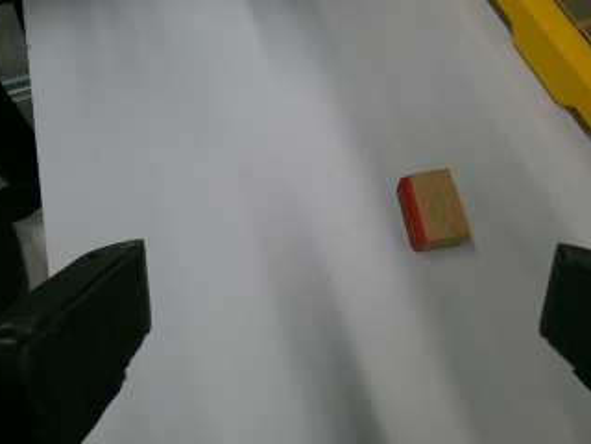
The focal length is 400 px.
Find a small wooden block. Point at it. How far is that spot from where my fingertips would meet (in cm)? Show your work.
Where the fingertips would meet: pixel (335, 245), depth ≈ 11.2 cm
Small wooden block: pixel (436, 224), depth ≈ 18.7 cm
Ahead = object depth − fingertip depth = 18.7 − 11.2 = 7.5 cm
Right of the fingertips ≈ 5.3 cm
Down from the fingertips ≈ -0.5 cm
Total distance = √(ahead² + right² + down²) = √(7.5² + 5.3² + (-0.5)²) = 9.2 cm
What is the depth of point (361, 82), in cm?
23.8
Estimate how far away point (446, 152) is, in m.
0.218
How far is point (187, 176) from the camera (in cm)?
21.9
